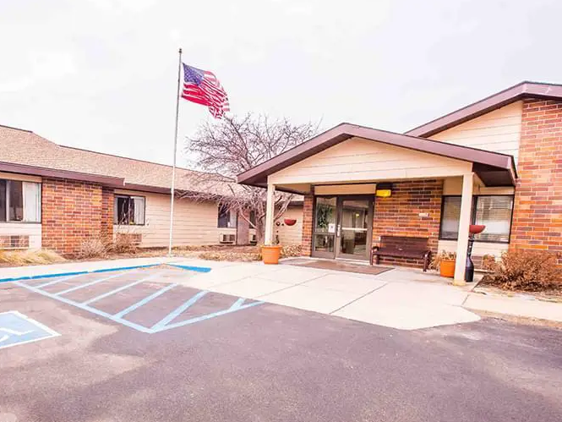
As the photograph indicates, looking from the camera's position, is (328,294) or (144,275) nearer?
(328,294)

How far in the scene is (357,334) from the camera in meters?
3.94

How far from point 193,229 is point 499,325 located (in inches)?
545

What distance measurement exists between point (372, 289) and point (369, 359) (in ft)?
11.1

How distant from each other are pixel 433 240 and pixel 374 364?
709 centimetres

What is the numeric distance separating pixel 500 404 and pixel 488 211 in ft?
24.9

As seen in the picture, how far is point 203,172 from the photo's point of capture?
13.8 m

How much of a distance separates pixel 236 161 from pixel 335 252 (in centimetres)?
603

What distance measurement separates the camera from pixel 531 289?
21.8 feet

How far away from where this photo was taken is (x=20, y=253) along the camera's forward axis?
28.4 feet

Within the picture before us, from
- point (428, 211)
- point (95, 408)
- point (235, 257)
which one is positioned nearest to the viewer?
point (95, 408)

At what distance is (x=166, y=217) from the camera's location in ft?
47.9

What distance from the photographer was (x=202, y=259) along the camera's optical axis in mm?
10566

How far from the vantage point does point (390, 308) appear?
5138 mm

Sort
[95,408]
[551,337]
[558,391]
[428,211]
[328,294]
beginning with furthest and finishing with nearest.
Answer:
[428,211], [328,294], [551,337], [558,391], [95,408]

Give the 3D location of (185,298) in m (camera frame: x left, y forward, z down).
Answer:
(1.79, 5.51, 1.63)

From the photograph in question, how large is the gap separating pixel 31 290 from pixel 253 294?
14.1ft

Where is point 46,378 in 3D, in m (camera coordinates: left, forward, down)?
(2.09, 2.57, 1.48)

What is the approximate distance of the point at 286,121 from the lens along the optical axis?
1353cm

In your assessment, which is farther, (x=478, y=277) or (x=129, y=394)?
(x=478, y=277)

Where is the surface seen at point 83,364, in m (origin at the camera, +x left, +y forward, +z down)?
(1.95, 2.87, 1.51)

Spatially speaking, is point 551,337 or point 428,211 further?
point 428,211

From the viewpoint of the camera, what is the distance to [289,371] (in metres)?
2.89
